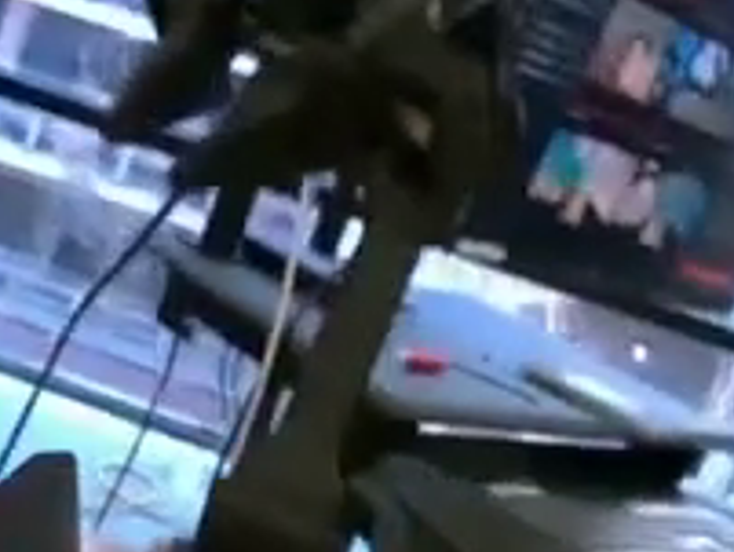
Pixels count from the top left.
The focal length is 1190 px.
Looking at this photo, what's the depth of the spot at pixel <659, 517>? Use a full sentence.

From the viewpoint of this photo, the spot at pixel <659, 517> is 4.2 feet away.

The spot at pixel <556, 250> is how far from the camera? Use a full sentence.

In this image, the depth of the spot at pixel <556, 250> is roughly 4.2 feet.

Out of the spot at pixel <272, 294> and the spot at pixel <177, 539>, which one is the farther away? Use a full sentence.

Of the two, the spot at pixel <272, 294> and the spot at pixel <177, 539>, the farther is the spot at pixel <272, 294>.

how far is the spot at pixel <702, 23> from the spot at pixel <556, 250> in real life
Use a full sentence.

The real-world distance between the spot at pixel <556, 250> and the spot at pixel <702, 23> is approximately 0.9 feet.

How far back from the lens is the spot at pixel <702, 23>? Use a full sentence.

The depth at the spot at pixel <702, 23> is 4.2 feet.

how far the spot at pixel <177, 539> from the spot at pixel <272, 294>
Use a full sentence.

The segment joining the spot at pixel <177, 539> and the spot at pixel <272, 294> has a length of 1.4 feet.

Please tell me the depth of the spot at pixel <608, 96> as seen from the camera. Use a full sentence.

The spot at pixel <608, 96> sits 4.1 feet from the camera.

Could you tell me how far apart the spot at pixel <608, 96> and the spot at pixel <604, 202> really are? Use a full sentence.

In the real scene, the spot at pixel <608, 96> and the spot at pixel <604, 202> are separated by 0.4 feet, point to point.

